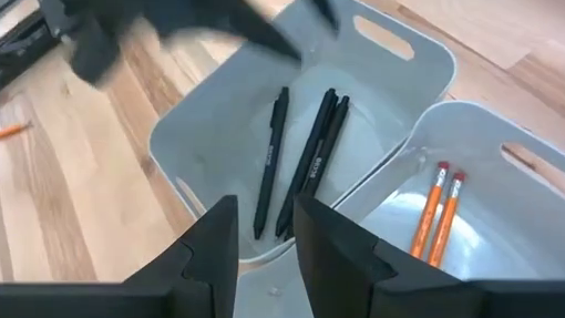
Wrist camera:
Considering only the image's vertical axis, the way the black pen seen at (278, 119) lies from the pencil bin seen at (383, 65) is down.
Left/right direction to push the black pen seen at (278, 119) to the orange pencil seen at (443, 165): right.
To reach the black pen seen at (278, 119), the pencil bin seen at (383, 65) would have to move horizontally in the image, toward the left.
The way the orange pencil seen at (443, 165) must go, vertically in the frame, to land at the pencil bin seen at (383, 65) is up.
